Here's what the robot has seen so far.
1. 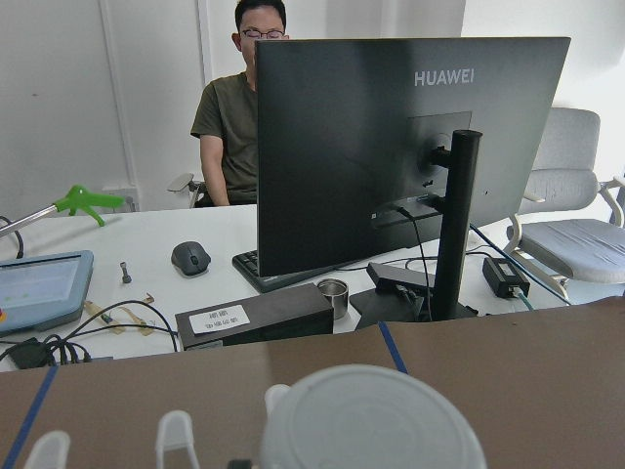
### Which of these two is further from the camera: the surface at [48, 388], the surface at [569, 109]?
The surface at [569, 109].

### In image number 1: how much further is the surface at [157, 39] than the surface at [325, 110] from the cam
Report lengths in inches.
59.9 inches.

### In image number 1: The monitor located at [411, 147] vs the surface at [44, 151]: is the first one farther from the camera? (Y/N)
N.

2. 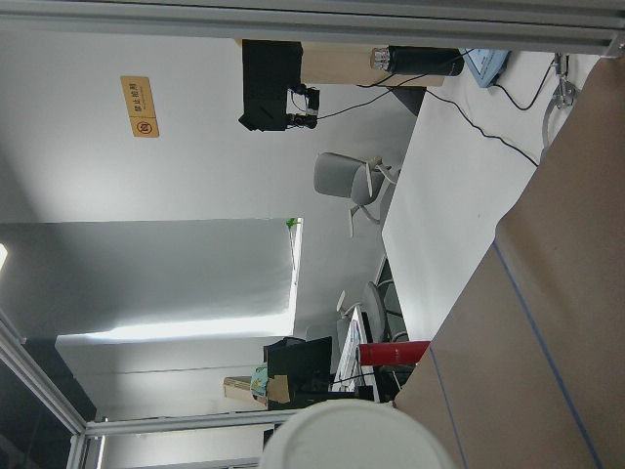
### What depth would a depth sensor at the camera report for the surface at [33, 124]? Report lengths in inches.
104.0 inches.

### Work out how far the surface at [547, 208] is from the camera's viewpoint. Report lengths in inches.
25.9 inches.

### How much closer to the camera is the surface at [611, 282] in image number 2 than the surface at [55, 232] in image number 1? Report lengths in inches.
20.4 inches.

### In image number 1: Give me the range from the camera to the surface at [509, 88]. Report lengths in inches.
26.5 inches.

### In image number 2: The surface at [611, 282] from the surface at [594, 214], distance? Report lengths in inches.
3.4 inches.

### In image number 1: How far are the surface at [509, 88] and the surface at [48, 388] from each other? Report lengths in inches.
28.4 inches.

